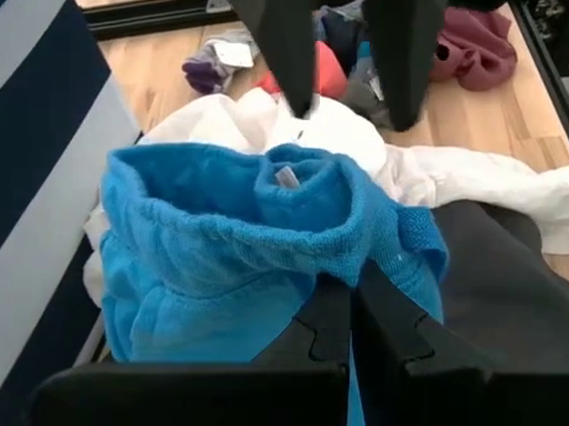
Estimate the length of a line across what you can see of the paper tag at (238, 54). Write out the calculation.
True span ≈ 4.7 cm
Edges: (216, 52), (251, 56)
Span in the image = √((251 − 216)² + (56 − 52)²) = 35 px
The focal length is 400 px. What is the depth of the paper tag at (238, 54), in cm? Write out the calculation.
Distance from the camera = focal length × true span ÷ span in the image = 400 × 4.7 ÷ 35 = 53.7 cm
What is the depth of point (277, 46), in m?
0.14
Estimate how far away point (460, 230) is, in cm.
30.2
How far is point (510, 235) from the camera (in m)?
0.29
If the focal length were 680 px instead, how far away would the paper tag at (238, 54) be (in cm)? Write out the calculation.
Distance from the camera = focal length × true span ÷ span in the image = 680 × 4.7 ÷ 35 = 91.3 cm
